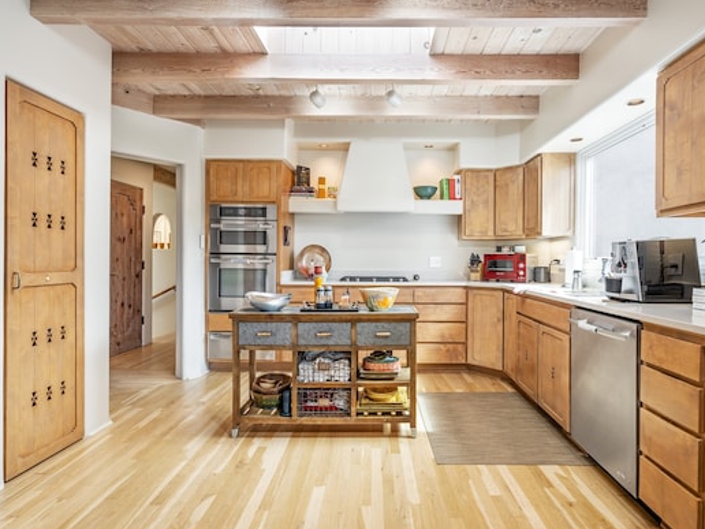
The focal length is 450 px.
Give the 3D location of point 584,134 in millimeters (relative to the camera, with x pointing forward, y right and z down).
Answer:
(3543, 1891, -1058)

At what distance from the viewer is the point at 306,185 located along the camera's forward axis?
5.09m

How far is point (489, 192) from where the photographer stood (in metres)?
4.81

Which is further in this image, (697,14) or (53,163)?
(53,163)

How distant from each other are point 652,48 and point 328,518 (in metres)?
2.87

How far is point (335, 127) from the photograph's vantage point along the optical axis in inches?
198

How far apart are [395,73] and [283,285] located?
2.33 m

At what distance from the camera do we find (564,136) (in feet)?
11.9

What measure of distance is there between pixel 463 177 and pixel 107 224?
11.2ft

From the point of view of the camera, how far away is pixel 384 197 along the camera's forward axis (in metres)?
4.88

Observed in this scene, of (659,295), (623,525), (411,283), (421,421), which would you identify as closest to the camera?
(623,525)

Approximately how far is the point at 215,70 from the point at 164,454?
2633 mm

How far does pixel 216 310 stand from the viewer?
15.3ft

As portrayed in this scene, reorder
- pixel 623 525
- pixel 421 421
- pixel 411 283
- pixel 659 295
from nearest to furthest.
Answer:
pixel 623 525, pixel 659 295, pixel 421 421, pixel 411 283

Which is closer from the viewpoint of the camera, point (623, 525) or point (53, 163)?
point (623, 525)

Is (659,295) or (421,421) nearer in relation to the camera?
(659,295)

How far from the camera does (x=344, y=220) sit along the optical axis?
5.28 meters

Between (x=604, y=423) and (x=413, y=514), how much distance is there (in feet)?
3.66

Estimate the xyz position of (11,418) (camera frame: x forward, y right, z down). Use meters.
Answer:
(2.44, -1.75, 0.79)

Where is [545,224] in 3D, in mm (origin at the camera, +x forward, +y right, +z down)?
(4156, 1842, -377)

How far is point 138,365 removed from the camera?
4987 mm

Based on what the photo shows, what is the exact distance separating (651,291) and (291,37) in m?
2.99

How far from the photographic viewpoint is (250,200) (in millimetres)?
4627
